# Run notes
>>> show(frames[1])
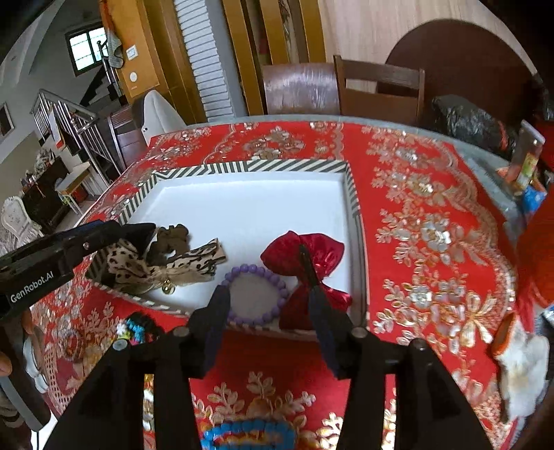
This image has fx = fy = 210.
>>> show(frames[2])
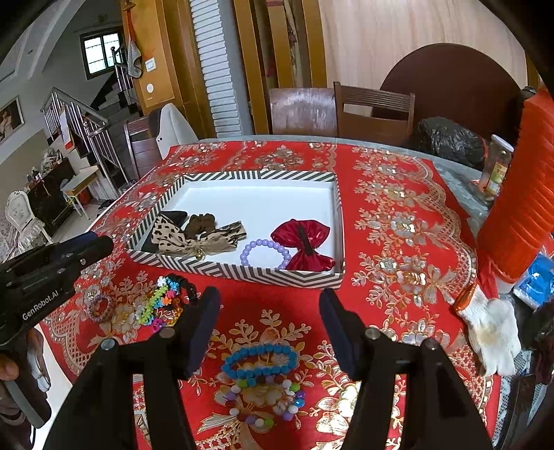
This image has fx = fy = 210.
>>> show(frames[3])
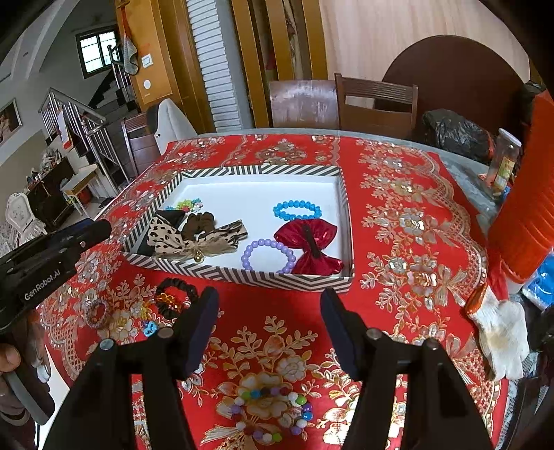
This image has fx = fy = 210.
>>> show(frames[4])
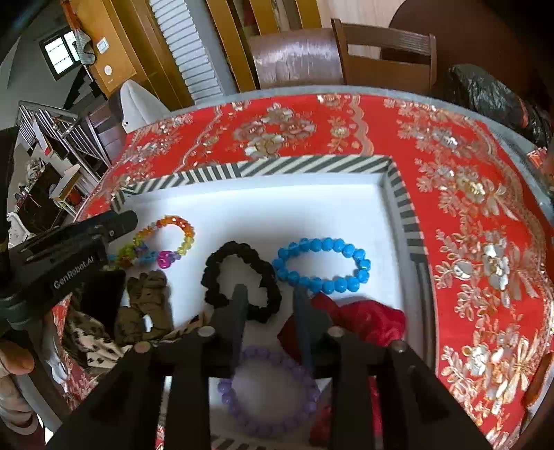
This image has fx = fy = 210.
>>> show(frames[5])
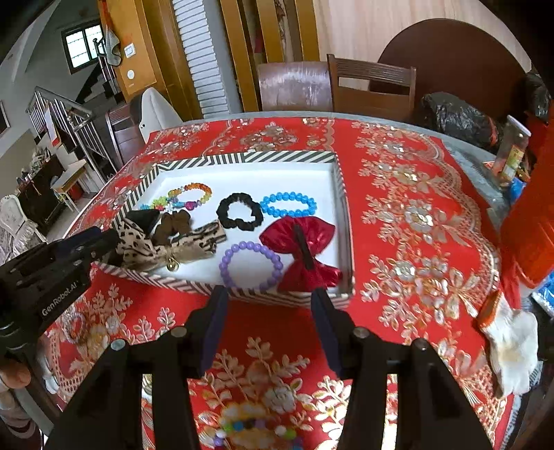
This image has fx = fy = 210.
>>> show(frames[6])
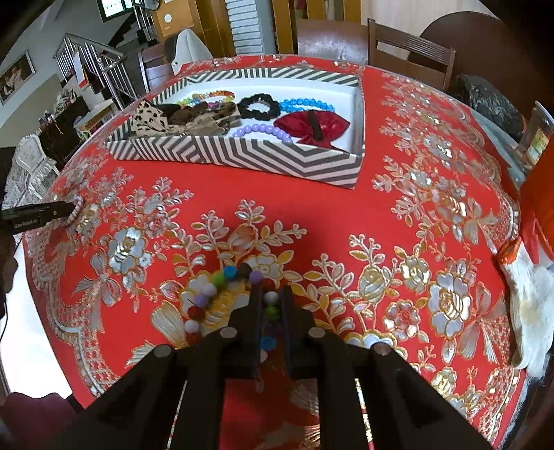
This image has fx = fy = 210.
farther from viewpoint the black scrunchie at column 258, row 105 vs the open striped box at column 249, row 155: The black scrunchie.
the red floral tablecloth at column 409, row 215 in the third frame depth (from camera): 29.3 cm.
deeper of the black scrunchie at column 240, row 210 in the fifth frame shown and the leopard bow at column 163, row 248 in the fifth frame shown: The black scrunchie.
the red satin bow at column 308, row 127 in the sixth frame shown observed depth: 19.3 cm.
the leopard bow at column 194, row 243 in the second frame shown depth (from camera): 30.0 cm.
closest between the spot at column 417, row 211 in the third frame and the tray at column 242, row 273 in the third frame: The tray at column 242, row 273 in the third frame.
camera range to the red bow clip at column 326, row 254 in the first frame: 19.6 cm.
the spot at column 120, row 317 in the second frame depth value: 24.0 cm.
